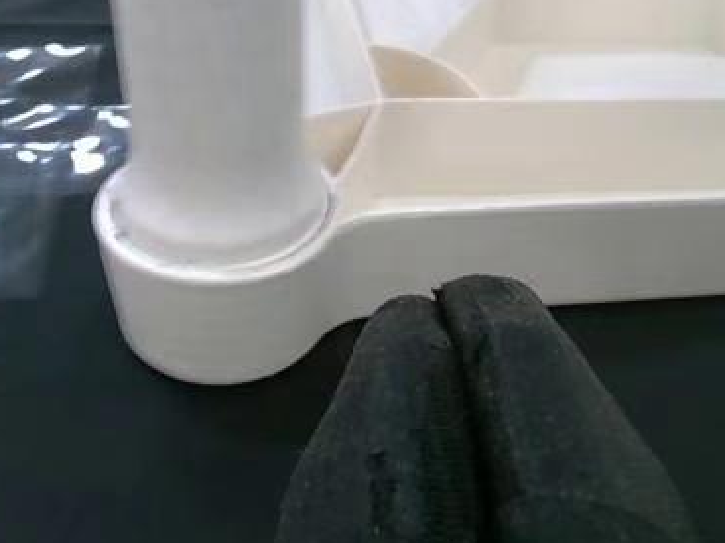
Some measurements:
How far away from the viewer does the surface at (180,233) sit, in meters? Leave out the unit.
0.174
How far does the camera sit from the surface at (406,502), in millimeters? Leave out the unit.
62
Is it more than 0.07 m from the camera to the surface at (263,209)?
Yes.
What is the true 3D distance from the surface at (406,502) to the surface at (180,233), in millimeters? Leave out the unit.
123
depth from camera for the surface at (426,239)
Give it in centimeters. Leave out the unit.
19.5
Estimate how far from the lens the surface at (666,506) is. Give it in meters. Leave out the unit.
0.062
